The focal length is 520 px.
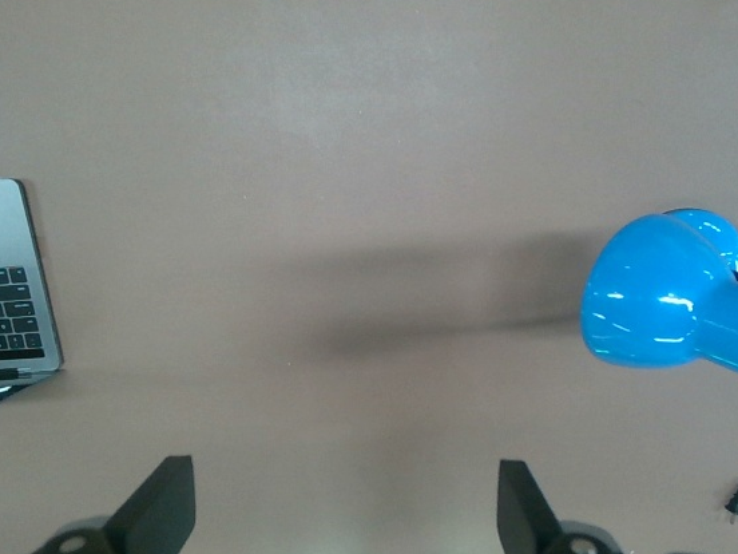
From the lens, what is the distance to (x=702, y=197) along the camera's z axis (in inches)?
21.38

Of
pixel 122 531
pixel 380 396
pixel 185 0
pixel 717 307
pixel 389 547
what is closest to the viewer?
pixel 122 531

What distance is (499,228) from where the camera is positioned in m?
0.55

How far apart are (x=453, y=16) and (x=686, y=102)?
256 mm

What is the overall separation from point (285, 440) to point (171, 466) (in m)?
0.50

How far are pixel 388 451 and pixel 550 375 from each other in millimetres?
211

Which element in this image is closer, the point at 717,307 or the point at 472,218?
the point at 717,307

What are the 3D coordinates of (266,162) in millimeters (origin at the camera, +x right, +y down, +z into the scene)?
(-105, -118, 538)

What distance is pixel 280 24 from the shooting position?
0.51 meters

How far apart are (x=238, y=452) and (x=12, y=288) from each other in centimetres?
30.6

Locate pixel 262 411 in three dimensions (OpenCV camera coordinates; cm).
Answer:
(-12.3, 15.6, 60.3)

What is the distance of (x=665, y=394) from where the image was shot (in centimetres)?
59.6

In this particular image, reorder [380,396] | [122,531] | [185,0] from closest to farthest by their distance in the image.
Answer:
1. [122,531]
2. [185,0]
3. [380,396]

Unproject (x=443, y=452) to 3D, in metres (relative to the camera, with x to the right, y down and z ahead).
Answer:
(0.089, 0.211, 0.615)

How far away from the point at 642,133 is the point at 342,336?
15.16 inches

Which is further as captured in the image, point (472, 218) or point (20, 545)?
point (20, 545)

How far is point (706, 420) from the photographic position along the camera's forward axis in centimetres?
60.5

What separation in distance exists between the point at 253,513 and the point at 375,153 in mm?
455

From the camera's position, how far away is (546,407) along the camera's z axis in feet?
1.97

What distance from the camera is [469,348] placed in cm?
58.4

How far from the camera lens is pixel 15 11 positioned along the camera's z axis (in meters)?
0.51

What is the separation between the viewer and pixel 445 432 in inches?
23.97

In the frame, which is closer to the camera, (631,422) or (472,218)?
(472,218)
